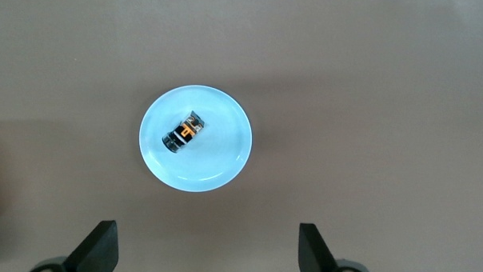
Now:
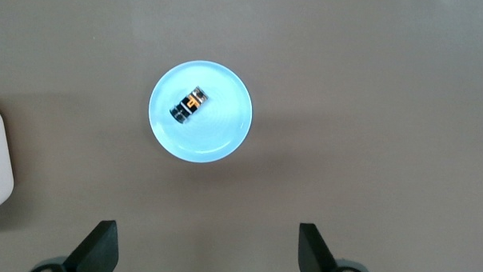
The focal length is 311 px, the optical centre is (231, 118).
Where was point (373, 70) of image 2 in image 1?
[383, 92]
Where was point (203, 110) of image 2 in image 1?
[199, 137]
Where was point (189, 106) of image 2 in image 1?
[184, 136]
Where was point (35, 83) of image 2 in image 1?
[12, 109]
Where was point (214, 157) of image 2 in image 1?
[212, 185]
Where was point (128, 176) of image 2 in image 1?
[119, 205]
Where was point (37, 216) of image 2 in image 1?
[22, 248]
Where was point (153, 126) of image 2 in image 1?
[144, 154]
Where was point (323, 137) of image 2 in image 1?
[328, 162]
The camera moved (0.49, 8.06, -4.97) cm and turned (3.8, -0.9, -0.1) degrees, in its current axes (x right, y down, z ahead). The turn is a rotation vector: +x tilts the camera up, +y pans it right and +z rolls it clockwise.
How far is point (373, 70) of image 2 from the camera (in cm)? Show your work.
In image 1: (383, 92)
Lens distortion: small
Corrected for the turn = (383, 92) rotated by (-3.8, 0.9, 0.1) degrees = (389, 113)
Parallax in y = 113 − 70 = 43 px
Pixels from centre = 113 − 118 = -5 px
Depth = (focal length × move down − pixels from centre × move ahead) ÷ parallax = (311 × 8.06 − (-5) × (-4.97)) ÷ 43 = (2506.66 − 24.85) ÷ 43 = 2481.81 ÷ 43 = 57.7 cm
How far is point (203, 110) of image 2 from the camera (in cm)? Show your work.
In image 1: (199, 137)
Lens distortion: small
Corrected for the turn = (199, 137) rotated by (-3.8, 0.9, 0.1) degrees = (204, 158)
Parallax in y = 158 − 110 = 48 px
Pixels from centre = 158 − 118 = 40 px
Depth = (focal length × move down − pixels from centre × move ahead) ÷ parallax = (311 × 8.06 − 40 × (-4.97)) ÷ 48 = (2506.66 − (-198.8)) ÷ 48 = 2705.46 ÷ 48 = 56.4 cm
